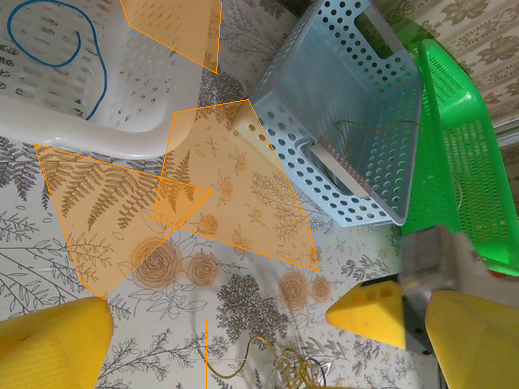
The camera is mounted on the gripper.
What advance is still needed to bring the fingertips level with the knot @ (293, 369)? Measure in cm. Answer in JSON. {"result_cm": 12.7}
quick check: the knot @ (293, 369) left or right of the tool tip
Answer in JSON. {"result": "right"}
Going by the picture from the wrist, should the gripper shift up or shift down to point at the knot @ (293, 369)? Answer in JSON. {"result": "down"}
